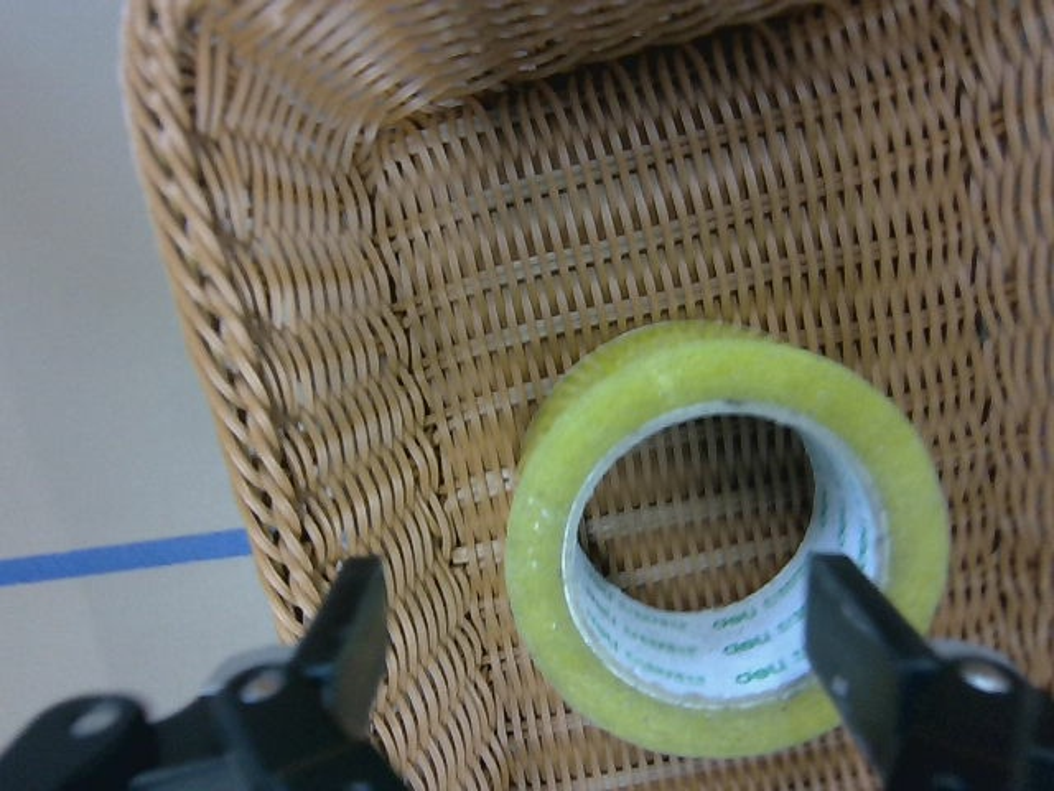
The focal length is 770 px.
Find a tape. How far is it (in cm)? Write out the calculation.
Location: (708, 683)
Opposite edges: (512, 503), (942, 587)
Size in pixels = √((942 − 512)² + (587 − 503)²) = 438 px
Actual size ≈ 10.8 cm
Distance = focal length × actual size ÷ size in pixels = 770 × 10.8 ÷ 438 = 19.0 cm
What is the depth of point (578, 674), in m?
0.195
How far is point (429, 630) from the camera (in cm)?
23.1
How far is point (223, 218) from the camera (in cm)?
18.7
